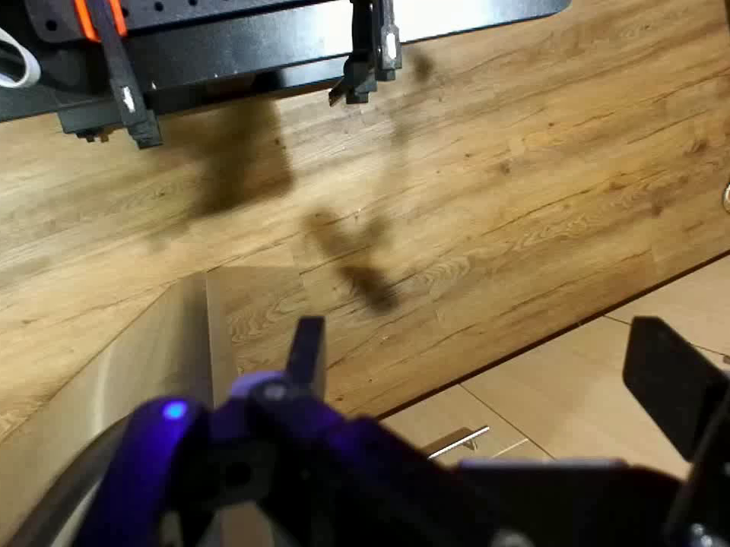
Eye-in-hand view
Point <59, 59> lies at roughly 417 mm from the camera.
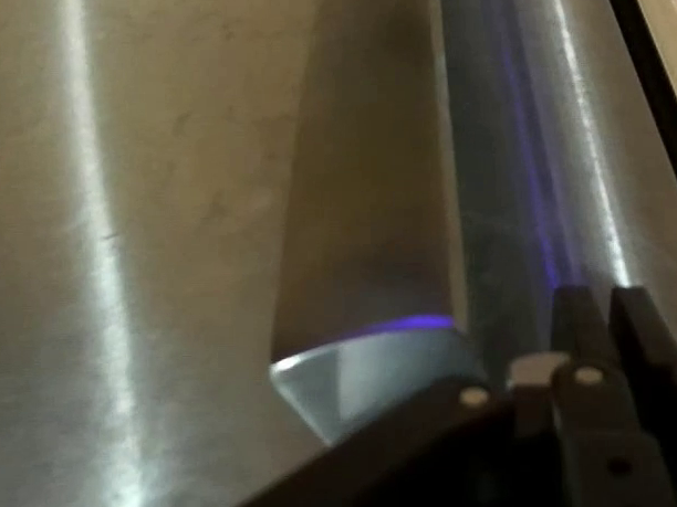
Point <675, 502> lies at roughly 87 mm from the camera.
